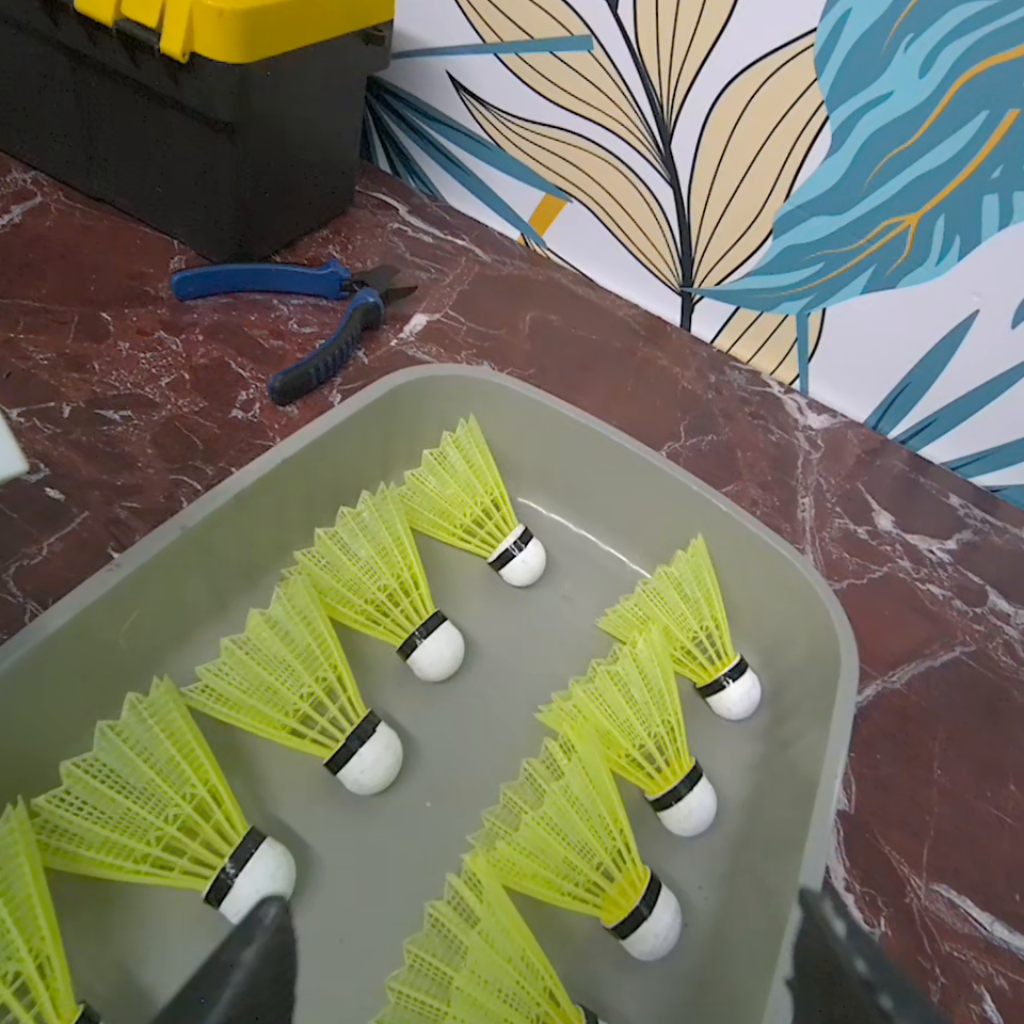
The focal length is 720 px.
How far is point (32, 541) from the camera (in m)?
0.32
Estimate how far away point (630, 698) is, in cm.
28.7
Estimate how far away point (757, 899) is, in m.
0.26
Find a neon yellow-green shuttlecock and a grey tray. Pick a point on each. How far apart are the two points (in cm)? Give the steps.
Neon yellow-green shuttlecock: at (363, 566), depth ~ 30.1 cm
Grey tray: at (698, 1011), depth ~ 25.0 cm
Offset in the image plane ~ 19.1 cm
Depth offset = 30.1 - 25.0 = 5.1 cm
Straight-line distance = sqrt(offset in the image plane**2 + depth offset**2) = sqrt(19.1**2 + 5.1**2) = 19.8 cm
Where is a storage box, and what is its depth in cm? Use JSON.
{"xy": [157, 42], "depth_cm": 37.0}
